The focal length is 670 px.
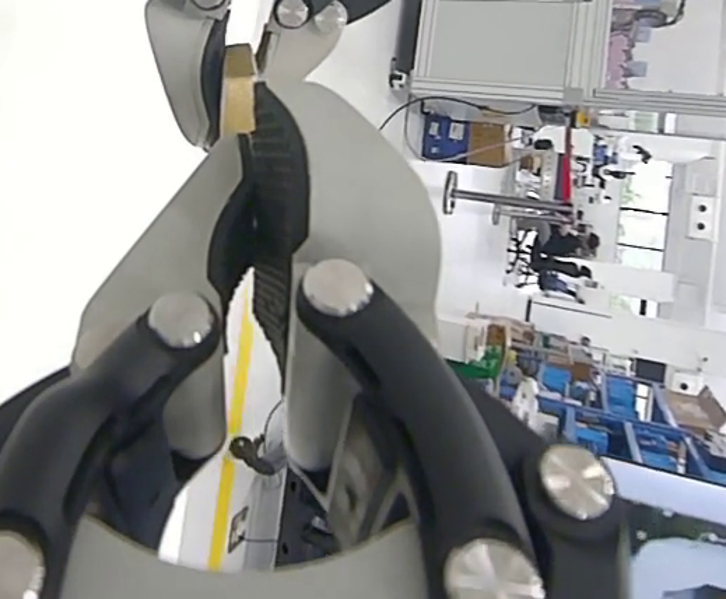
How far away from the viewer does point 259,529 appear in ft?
8.477

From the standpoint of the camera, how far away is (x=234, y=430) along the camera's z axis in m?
2.245

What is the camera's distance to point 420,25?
10.014 feet

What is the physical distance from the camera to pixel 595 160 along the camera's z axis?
7089 millimetres

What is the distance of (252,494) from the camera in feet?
8.061

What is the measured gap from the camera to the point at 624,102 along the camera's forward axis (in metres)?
2.858

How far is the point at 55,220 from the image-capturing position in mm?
360
